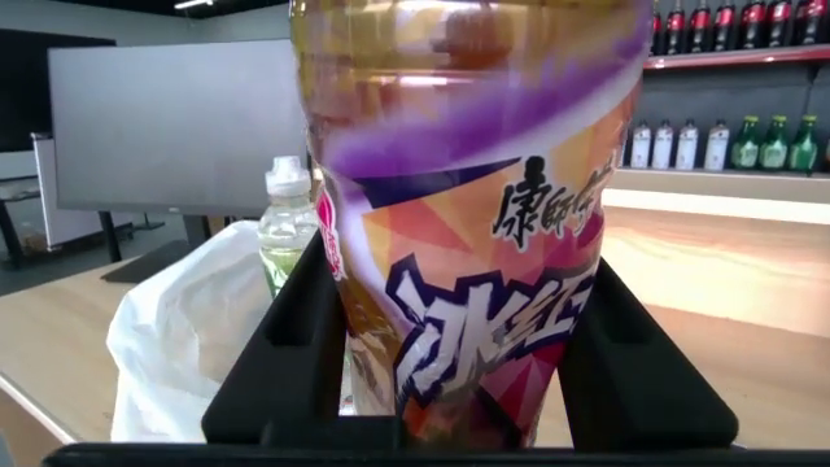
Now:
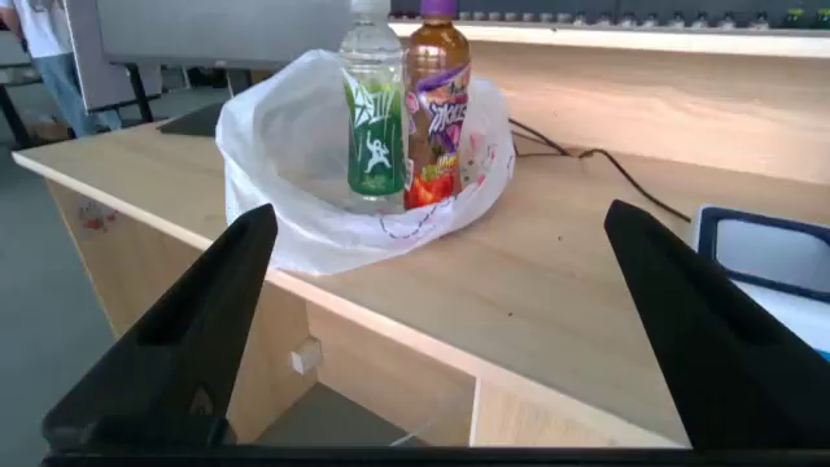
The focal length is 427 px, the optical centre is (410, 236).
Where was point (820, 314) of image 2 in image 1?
out of view
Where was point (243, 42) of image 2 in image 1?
[196, 188]
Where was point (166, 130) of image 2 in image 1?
[112, 279]
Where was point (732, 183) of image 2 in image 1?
[711, 335]
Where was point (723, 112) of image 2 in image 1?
[689, 254]
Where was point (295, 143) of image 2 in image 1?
[223, 312]
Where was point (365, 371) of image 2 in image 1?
out of view
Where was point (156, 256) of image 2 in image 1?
hidden
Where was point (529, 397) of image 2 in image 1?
out of view
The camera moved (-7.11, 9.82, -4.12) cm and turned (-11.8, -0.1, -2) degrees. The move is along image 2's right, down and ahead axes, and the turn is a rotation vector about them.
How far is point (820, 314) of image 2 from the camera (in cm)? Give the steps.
Match in image 1: out of view, so can't triangulate
Depth ≈ 24.6 cm
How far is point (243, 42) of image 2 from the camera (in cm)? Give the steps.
Match in image 1: (196, 188)
Lens distortion: small
With the camera's turn undone = (196, 188) rotated by (11.8, 0.1, 2) degrees = (190, 88)
Disparity in x = 190 - 243 = -53 px
Pixels from centre = 190 - 410 = -220 px
Depth = (focal length · move right - pixels from centre · move ahead) / disparity = (427 · (-7.11) - (-220) · (-4.12)) / (-53) = (-3035.97 - 906.4) / (-53) = -3942.37 / (-53) = 74.4 cm
